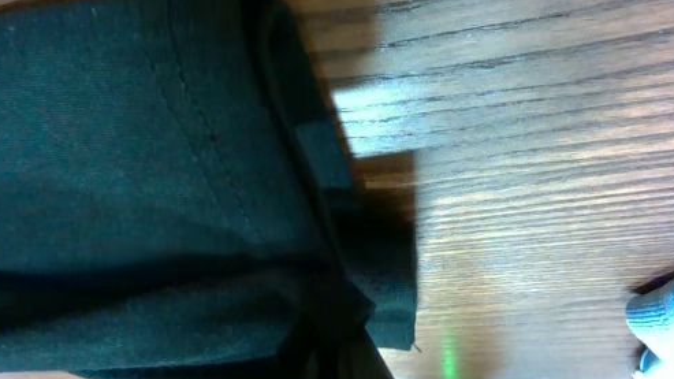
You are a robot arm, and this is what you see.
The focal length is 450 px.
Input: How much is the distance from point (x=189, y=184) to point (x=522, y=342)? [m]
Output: Close to 0.194 meters.
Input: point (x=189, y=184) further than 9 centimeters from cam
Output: Yes.
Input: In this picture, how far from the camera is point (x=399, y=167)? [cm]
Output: Roughly 13.1 centimeters.
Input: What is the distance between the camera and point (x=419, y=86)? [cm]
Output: Roughly 10.6 centimeters from the viewpoint.
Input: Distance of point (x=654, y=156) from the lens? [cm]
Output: The depth is 11.9 centimeters.
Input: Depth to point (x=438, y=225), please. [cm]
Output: 15.3 centimeters from the camera.
